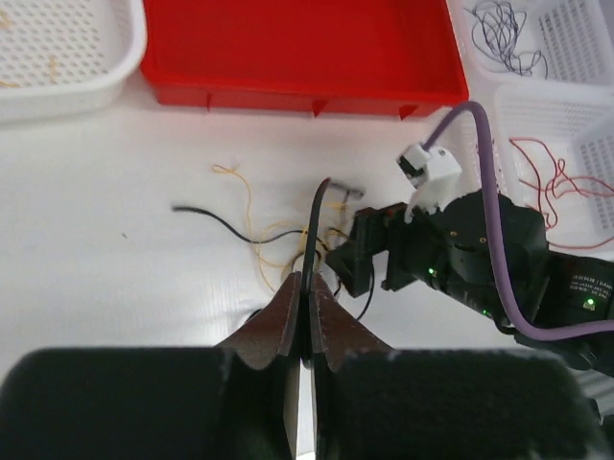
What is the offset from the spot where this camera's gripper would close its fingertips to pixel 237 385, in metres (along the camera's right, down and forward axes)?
(-0.005, -0.003, -0.114)

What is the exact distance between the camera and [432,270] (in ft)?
1.194

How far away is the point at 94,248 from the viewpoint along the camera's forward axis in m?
0.396

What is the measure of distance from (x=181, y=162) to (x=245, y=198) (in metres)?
0.086

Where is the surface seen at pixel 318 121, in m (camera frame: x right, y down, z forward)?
(0.014, -0.161, 0.527)

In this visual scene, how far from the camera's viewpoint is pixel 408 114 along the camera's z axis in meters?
0.556

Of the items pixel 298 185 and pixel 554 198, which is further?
pixel 554 198

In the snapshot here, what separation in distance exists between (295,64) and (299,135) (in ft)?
0.355

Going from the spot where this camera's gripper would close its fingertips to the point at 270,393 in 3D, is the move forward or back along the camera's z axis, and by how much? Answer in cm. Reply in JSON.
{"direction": "back", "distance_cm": 10.1}

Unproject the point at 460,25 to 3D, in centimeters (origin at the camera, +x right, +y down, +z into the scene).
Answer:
(21.8, -30.5, 53.9)

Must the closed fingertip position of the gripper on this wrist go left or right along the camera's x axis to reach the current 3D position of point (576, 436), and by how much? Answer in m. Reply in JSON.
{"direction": "right", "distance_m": 0.023}

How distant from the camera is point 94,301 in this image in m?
0.386

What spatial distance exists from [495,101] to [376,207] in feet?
0.731

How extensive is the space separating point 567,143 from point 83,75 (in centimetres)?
80.3

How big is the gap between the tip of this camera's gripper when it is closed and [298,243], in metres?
0.330

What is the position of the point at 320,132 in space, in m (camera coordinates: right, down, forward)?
(0.016, -0.144, 0.525)

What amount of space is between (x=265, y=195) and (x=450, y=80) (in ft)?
1.070

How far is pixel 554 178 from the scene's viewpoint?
0.679 meters

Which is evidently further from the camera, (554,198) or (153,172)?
(554,198)

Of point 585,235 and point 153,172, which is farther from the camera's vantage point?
point 585,235

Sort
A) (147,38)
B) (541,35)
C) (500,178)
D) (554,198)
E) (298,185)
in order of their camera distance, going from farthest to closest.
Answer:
(541,35) > (554,198) > (500,178) > (298,185) > (147,38)

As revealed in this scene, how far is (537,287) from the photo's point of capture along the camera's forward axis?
11.60 inches

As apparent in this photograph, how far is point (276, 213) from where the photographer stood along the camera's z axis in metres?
0.477

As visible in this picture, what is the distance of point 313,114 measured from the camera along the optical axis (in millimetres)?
525

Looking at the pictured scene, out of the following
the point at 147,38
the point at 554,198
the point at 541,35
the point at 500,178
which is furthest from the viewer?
the point at 541,35

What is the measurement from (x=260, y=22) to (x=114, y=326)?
0.439m

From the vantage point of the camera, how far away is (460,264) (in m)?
0.301
